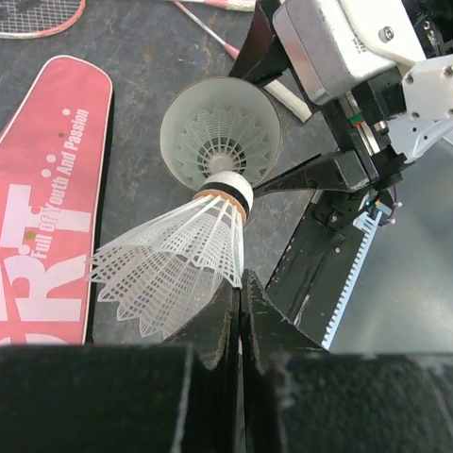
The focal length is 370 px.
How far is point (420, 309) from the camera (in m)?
0.640
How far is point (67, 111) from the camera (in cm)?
52.9
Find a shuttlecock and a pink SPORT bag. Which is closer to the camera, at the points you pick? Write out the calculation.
Shuttlecock: at (222, 123), depth: about 21.4 cm
Pink SPORT bag: at (16, 238), depth: about 45.8 cm
Depths: 21.4 < 45.8
Closer: shuttlecock
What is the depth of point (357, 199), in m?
0.655
